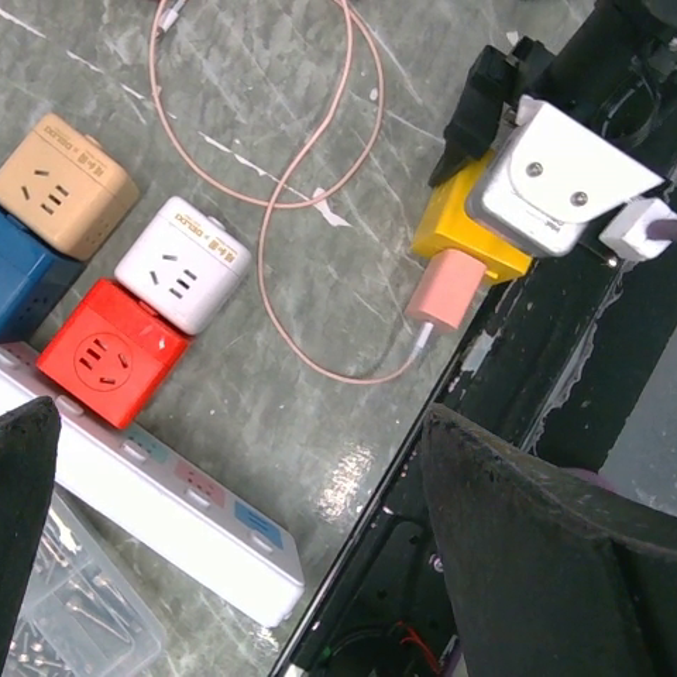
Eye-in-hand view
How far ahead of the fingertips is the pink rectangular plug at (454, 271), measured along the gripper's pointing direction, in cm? 17.6 cm
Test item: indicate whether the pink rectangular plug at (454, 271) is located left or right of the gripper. right
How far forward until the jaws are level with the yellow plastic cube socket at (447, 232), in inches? 7.4 in
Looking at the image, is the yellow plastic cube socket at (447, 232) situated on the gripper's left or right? right
